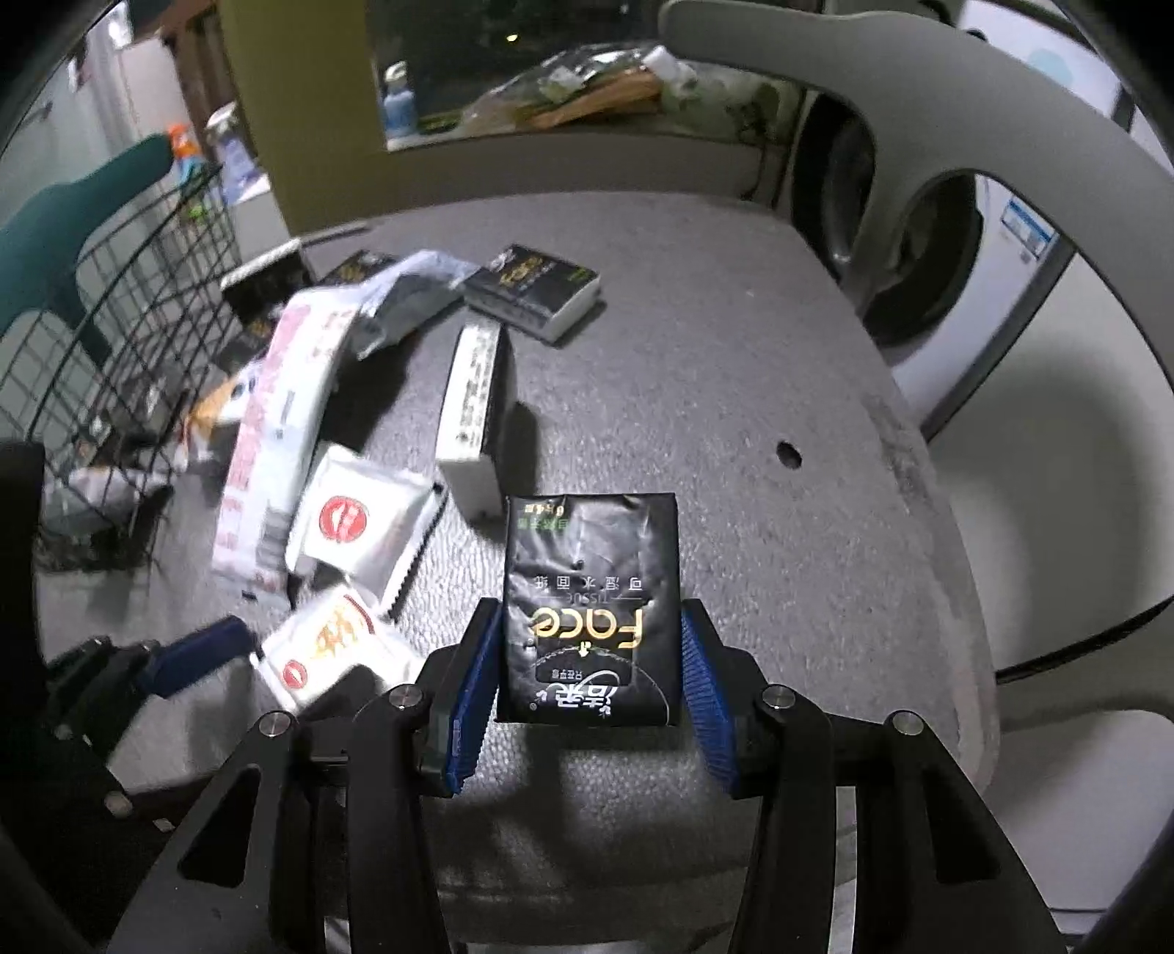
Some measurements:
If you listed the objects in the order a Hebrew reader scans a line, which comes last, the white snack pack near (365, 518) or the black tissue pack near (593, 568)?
the white snack pack

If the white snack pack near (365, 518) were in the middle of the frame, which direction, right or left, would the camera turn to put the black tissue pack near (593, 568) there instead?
right

